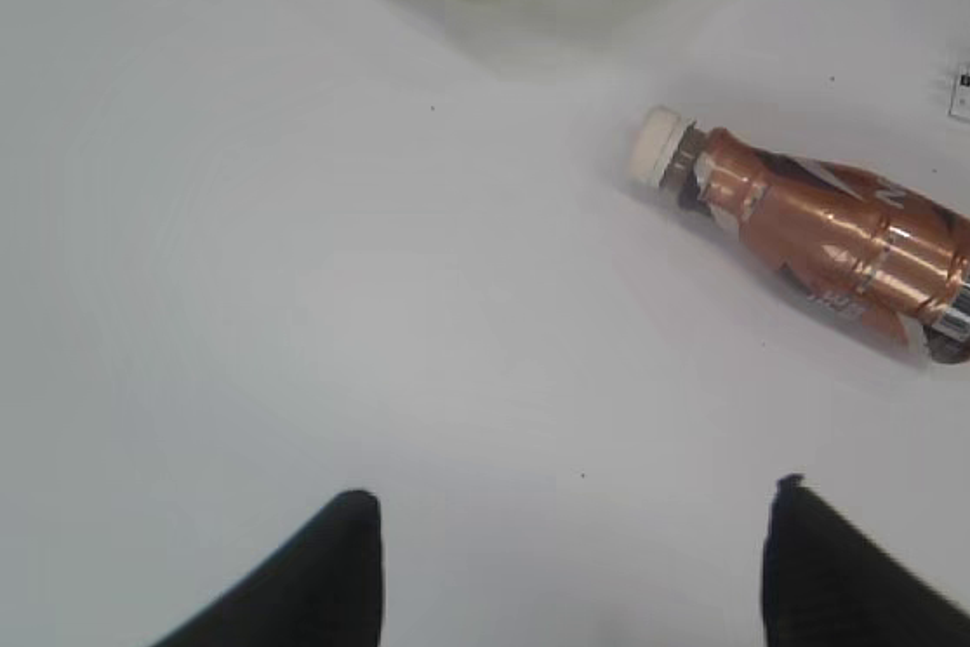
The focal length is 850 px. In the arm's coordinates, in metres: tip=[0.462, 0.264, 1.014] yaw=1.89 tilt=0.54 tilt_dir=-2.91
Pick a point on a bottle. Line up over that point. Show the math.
Bottle: pixel (871, 249)
Where the gripper would land: (533, 495)
Offset right in the image ~ 0.131 m
Offset up in the image ~ 0.098 m
Image right, in the arm's axes = (cos(yaw), sin(yaw)) = (cos(1.89), sin(1.89)) = (-0.314, 0.949)
Image up, in the arm's axes = (-sin(yaw), cos(yaw)) = (-0.949, -0.314)
Move = offset right * image right + offset up * image up = 0.131 * (-0.314, 0.949) + 0.098 * (-0.949, -0.314) = (-0.134, 0.094) m
New position = tip + move = (0.462, 0.264) + (-0.134, 0.094) = (0.328, 0.358) m
Length of the move = sqrt((-0.134)**2 + 0.094**2) = 0.164 m
Lined up already (within 0.02 m)? 0.164 >= 0.02, so no
